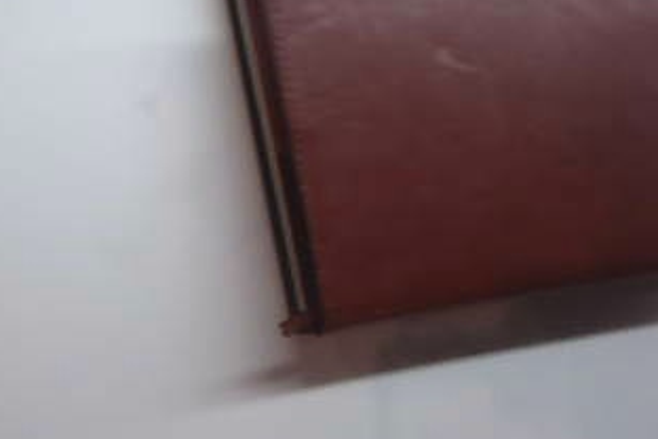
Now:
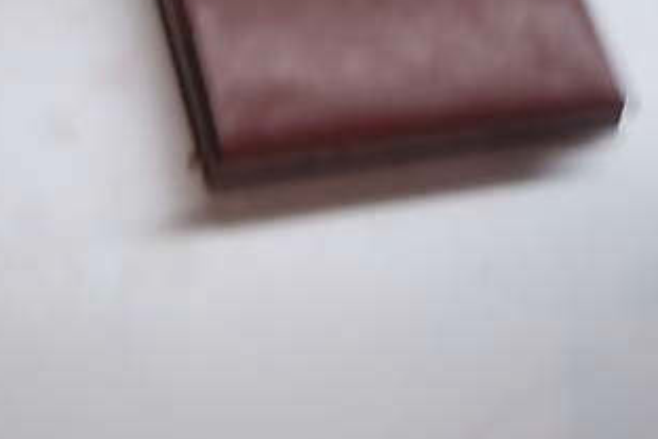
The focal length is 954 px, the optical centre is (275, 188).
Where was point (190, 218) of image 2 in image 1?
[271, 371]
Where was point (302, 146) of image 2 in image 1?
[417, 309]
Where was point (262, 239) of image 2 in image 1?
[353, 397]
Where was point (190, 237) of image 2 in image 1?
[270, 396]
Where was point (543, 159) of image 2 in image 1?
out of view
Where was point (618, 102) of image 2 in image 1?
out of view
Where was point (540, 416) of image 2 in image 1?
out of view
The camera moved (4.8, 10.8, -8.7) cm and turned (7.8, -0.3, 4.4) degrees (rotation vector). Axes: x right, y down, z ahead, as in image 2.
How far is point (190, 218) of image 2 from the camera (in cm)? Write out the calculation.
Match in image 1: (271, 371)
Lens distortion: small
Without the rotation = (271, 371) rotated by (-7.8, 0.3, -4.4) degrees = (296, 510)
Shift in y = 510 - 218 = 292 px
Pixels from centre = 510 - 188 = 322 px
Depth = (focal length * move down - pixels from centre * move ahead) / shift = (954 * 10.8 - 322 * (-8.7)) / 292 = (10303.2 - (-2801.4)) / 292 = 13104.6 / 292 = 44.9 cm
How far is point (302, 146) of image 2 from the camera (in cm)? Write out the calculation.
Match in image 1: (417, 309)
Lens distortion: small
Without the rotation = (417, 309) rotated by (-7.8, 0.3, -4.4) degrees = (440, 432)
Shift in y = 432 - 146 = 286 px
Pixels from centre = 432 - 188 = 244 px
Depth = (focal length * move down - pixels from centre * move ahead) / shift = (954 * 10.8 - 244 * (-8.7)) / 286 = (10303.2 - (-2122.8)) / 286 = 12426 / 286 = 43.4 cm
